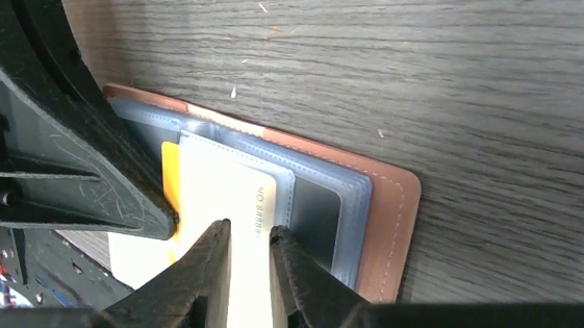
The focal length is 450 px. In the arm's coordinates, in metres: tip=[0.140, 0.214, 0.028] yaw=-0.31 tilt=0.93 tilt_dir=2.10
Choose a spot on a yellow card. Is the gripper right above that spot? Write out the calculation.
Yellow card: pixel (171, 180)
Spot straight below the gripper: (263, 229)
Offset right in the image: about -0.047 m
Offset up in the image: about 0.008 m
Image right, in the arm's axes = (cos(yaw), sin(yaw)) = (cos(-0.31), sin(-0.31)) = (0.952, -0.305)
Image up, in the arm's axes = (-sin(yaw), cos(yaw)) = (0.305, 0.952)
Move = offset right * image right + offset up * image up = -0.047 * (0.952, -0.305) + 0.008 * (0.305, 0.952) = (-0.042, 0.022) m
Goal = tip + move = (0.140, 0.214) + (-0.042, 0.022) = (0.098, 0.236) m
Length of the move = sqrt((-0.042)^2 + 0.022^2) = 0.047 m
Lined up (within 0.02 m)? 0.047 >= 0.02, so no
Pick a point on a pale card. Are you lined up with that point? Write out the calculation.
Pale card: pixel (228, 191)
Spot straight below the gripper: (263, 229)
Offset right in the image: about -0.017 m
Offset up in the image: about 0.009 m
Image right, in the arm's axes = (cos(yaw), sin(yaw)) = (cos(-0.31), sin(-0.31)) = (0.952, -0.305)
Image up, in the arm's axes = (-sin(yaw), cos(yaw)) = (0.305, 0.952)
Move = offset right * image right + offset up * image up = -0.017 * (0.952, -0.305) + 0.009 * (0.305, 0.952) = (-0.013, 0.014) m
Goal = tip + move = (0.140, 0.214) + (-0.013, 0.014) = (0.127, 0.228) m
Length of the move = sqrt((-0.013)^2 + 0.014^2) = 0.019 m
Lined up (within 0.02 m)? 0.019 < 0.02, so yes
